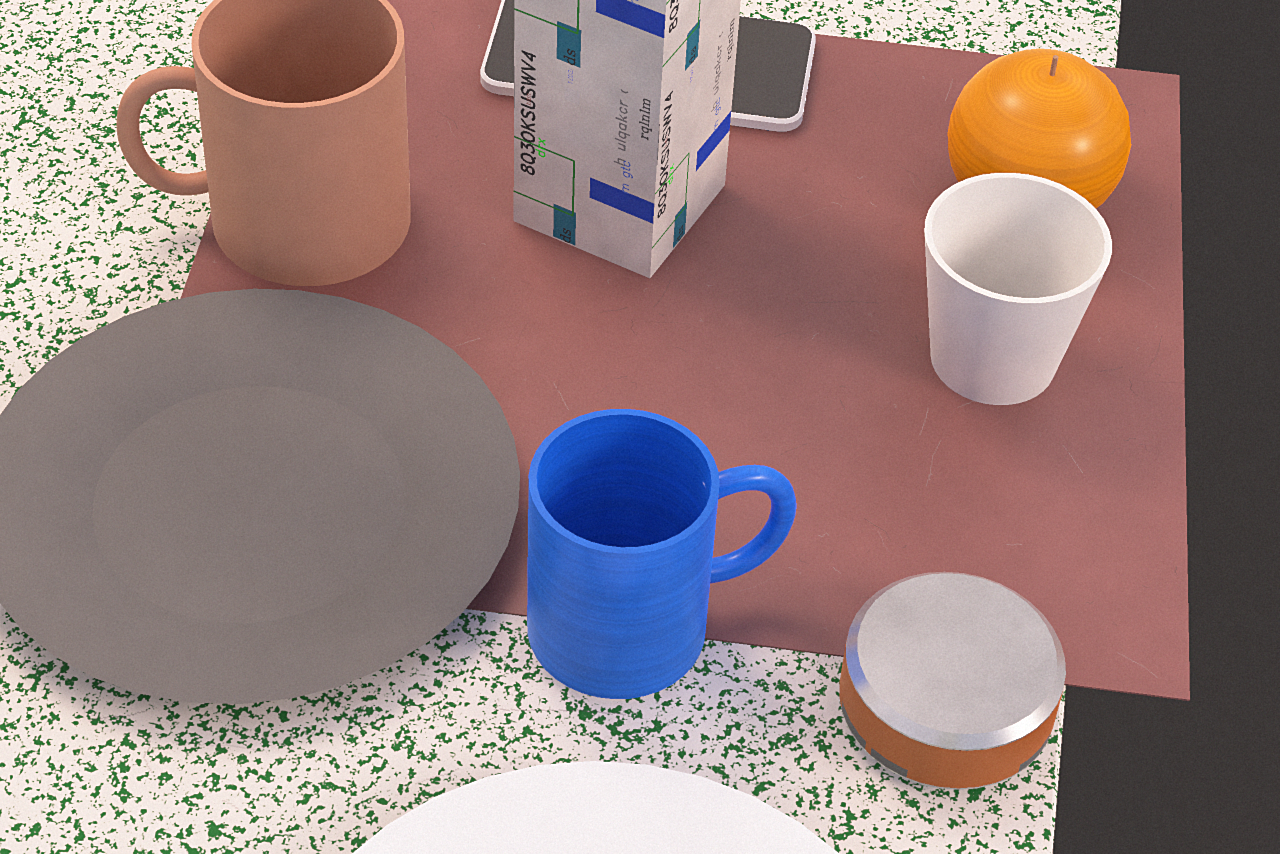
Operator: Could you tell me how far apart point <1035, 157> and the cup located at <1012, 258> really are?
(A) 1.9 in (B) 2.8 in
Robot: A
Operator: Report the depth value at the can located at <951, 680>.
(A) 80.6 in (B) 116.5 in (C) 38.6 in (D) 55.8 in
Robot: C
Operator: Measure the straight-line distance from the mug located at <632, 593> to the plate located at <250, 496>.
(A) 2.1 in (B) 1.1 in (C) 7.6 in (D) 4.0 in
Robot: C
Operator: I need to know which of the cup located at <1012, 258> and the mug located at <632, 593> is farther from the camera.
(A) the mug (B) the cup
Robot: B
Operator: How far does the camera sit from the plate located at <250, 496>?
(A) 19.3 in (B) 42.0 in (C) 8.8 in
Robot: B
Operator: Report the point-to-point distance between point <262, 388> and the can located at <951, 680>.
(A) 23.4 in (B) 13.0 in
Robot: B
